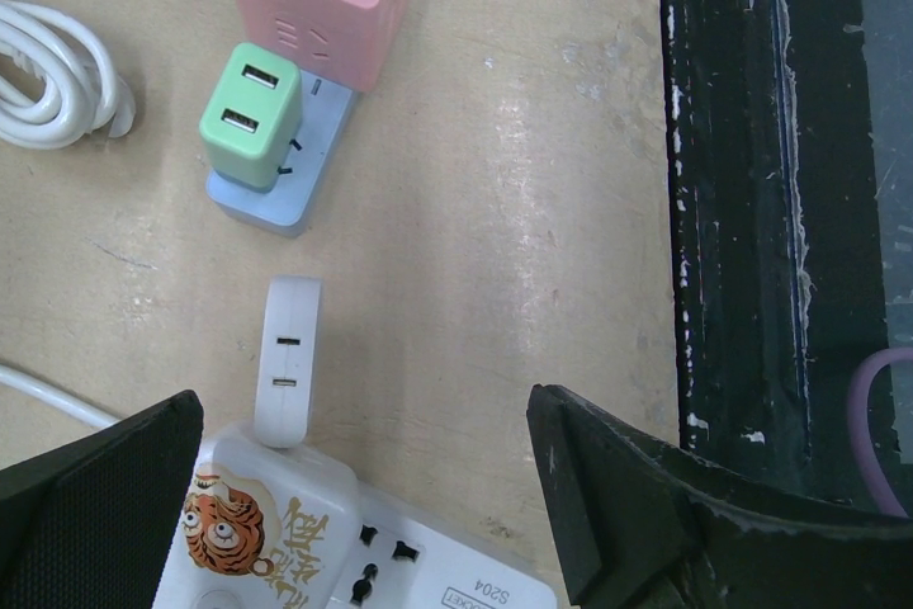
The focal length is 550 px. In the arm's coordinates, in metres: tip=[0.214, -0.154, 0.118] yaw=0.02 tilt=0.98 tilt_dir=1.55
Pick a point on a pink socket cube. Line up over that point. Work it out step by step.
Pink socket cube: at (332, 34)
Where the gripper would land: (371, 393)
Error right in the picture ~ -0.016 m
Error up in the picture ~ 0.134 m
Picture right, in the arm's axes = (cos(yaw), sin(yaw)) = (cos(0.02), sin(0.02)) = (1.000, 0.020)
Picture up, in the arm's axes = (-sin(yaw), cos(yaw)) = (-0.020, 1.000)
Move = error right * picture right + error up * picture up = -0.016 * (1.000, 0.020) + 0.134 * (-0.020, 1.000) = (-0.019, 0.134) m
New position = tip + move = (0.214, -0.154) + (-0.019, 0.134) = (0.195, -0.020) m
Length of the move = sqrt((-0.019)**2 + 0.134**2) = 0.135 m
Lined up to begin with (within 0.02 m)? 0.135 >= 0.02, so no
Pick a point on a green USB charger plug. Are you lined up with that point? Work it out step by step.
Green USB charger plug: at (250, 121)
Where the gripper would land: (371, 393)
Error right in the picture ~ -0.044 m
Error up in the picture ~ 0.096 m
Picture right, in the arm's axes = (cos(yaw), sin(yaw)) = (cos(0.02), sin(0.02)) = (1.000, 0.020)
Picture up, in the arm's axes = (-sin(yaw), cos(yaw)) = (-0.020, 1.000)
Move = error right * picture right + error up * picture up = -0.044 * (1.000, 0.020) + 0.096 * (-0.020, 1.000) = (-0.046, 0.095) m
New position = tip + move = (0.214, -0.154) + (-0.046, 0.095) = (0.168, -0.059) m
Length of the move = sqrt((-0.046)**2 + 0.095**2) = 0.106 m
Lined up (within 0.02 m)? 0.106 >= 0.02, so no
